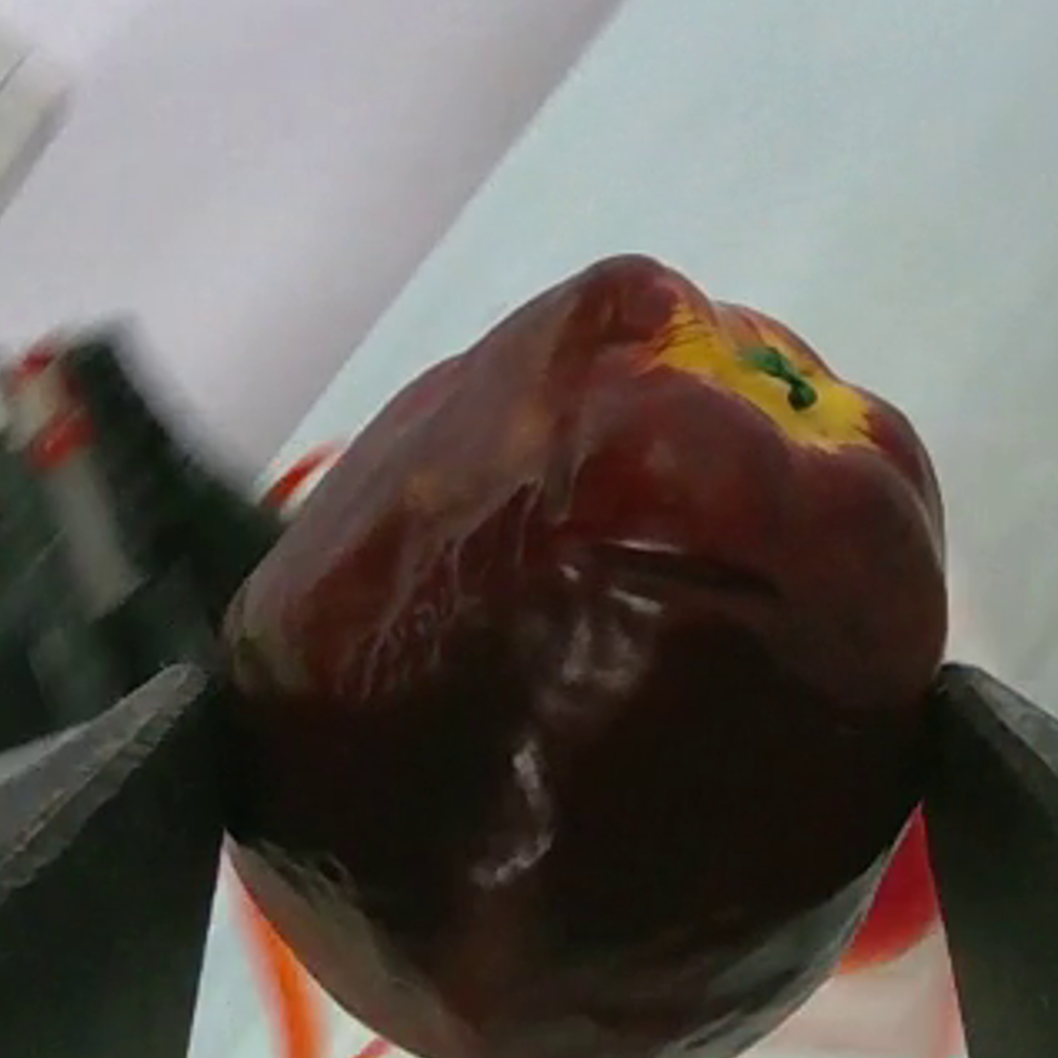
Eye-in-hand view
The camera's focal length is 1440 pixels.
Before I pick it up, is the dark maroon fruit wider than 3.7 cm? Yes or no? yes
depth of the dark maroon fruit 11.2 cm.
